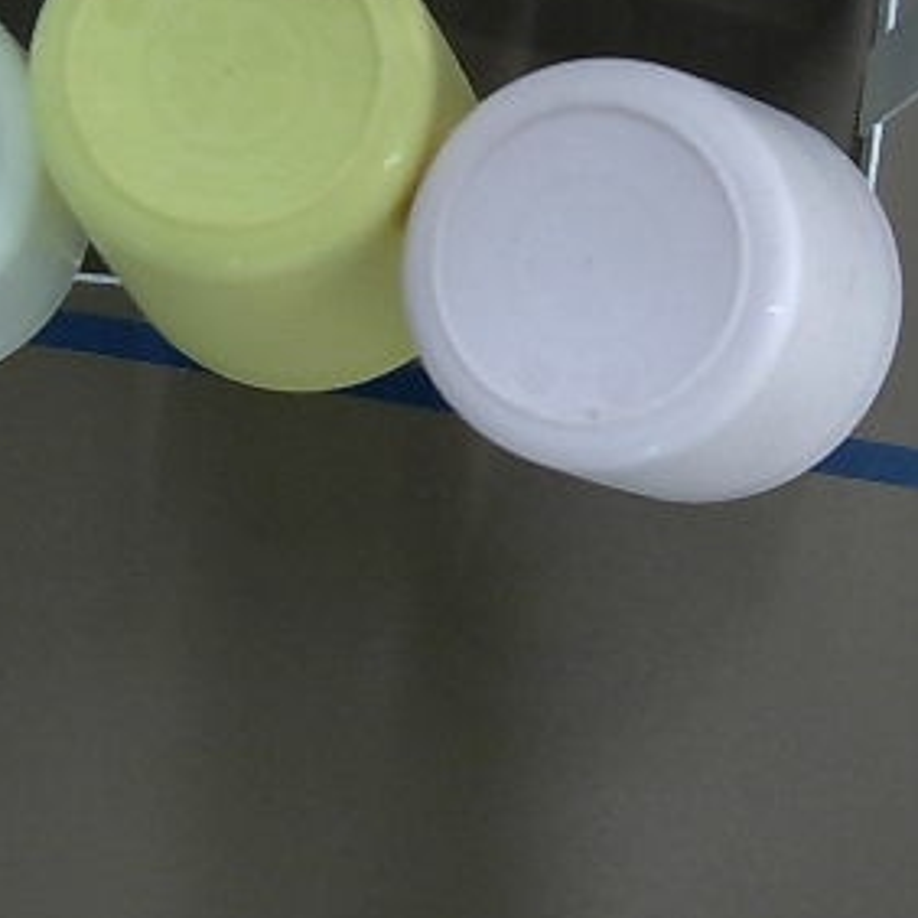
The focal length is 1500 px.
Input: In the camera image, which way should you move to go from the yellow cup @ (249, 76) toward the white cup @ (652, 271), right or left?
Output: right
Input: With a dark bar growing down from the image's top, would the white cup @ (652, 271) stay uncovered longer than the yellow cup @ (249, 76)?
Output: yes
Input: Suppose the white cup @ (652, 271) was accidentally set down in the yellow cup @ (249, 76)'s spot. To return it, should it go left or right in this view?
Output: right
